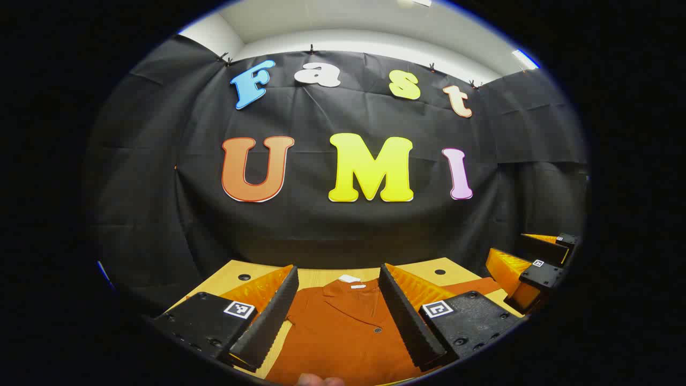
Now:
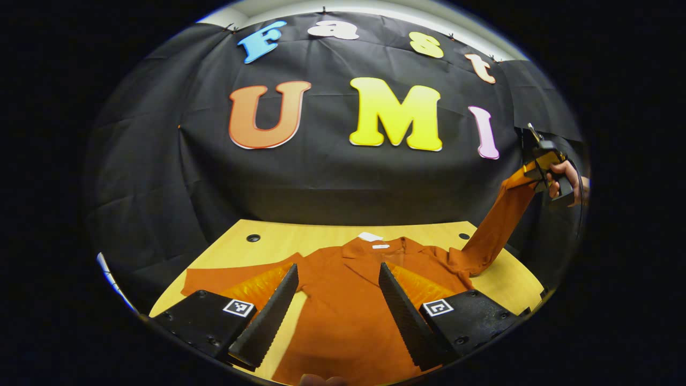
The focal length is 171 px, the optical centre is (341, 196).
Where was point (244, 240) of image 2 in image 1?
[236, 278]
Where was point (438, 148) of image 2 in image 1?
[410, 198]
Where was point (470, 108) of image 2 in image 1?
[444, 151]
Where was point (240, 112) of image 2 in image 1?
[232, 164]
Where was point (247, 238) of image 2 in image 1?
[239, 276]
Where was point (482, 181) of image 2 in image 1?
[456, 220]
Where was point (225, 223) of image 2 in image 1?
[218, 263]
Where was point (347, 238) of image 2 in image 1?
[328, 280]
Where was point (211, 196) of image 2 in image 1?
[205, 237]
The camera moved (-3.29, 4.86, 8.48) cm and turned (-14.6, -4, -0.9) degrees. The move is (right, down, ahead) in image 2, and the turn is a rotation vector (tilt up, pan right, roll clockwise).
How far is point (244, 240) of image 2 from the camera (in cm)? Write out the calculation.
Match in image 1: (236, 278)
Lens distortion: too large to triangulate
Estimated depth ≈ 52.1 cm
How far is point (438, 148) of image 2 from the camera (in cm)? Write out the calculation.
Match in image 1: (410, 198)
Lens distortion: too large to triangulate
Estimated depth ≈ 56.1 cm
